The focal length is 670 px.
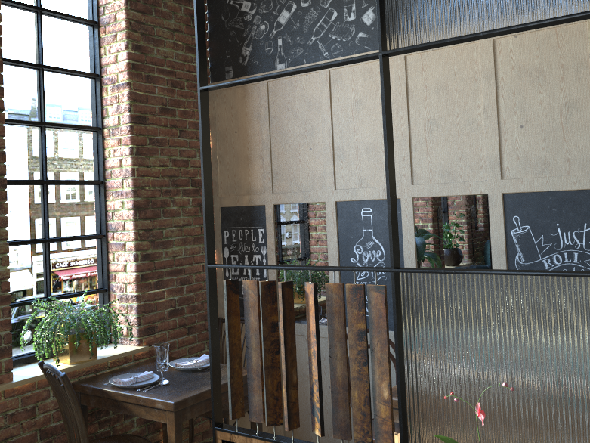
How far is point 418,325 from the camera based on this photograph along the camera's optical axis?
210 centimetres

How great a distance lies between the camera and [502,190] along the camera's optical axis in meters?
3.66

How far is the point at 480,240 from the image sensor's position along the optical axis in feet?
12.3

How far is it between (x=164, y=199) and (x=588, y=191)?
237 centimetres

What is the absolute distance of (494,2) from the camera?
194 centimetres

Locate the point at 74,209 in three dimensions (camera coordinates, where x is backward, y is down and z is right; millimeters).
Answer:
(-3944, -68, -1346)

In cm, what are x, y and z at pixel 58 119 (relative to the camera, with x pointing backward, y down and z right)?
(-385, -61, -142)

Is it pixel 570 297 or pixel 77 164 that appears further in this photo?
pixel 77 164

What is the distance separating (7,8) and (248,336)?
2454mm

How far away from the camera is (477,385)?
2.02 m

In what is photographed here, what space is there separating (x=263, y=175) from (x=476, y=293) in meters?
2.59

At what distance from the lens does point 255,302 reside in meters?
2.38

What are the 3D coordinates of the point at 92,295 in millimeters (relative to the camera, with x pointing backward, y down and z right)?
(-4057, 468, -1257)

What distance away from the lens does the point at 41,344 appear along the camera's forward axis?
3.50m

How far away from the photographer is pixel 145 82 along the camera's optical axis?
13.4 feet

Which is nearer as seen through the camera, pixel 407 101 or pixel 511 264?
pixel 511 264

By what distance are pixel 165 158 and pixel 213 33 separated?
104 cm

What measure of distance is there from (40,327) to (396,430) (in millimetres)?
1944

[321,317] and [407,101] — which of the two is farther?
[321,317]

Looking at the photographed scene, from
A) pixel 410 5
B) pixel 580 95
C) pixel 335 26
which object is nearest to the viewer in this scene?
pixel 410 5

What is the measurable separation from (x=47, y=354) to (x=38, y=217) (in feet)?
2.59

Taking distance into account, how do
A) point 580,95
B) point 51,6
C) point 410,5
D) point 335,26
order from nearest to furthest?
point 410,5
point 580,95
point 51,6
point 335,26

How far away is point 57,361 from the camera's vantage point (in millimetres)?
3413
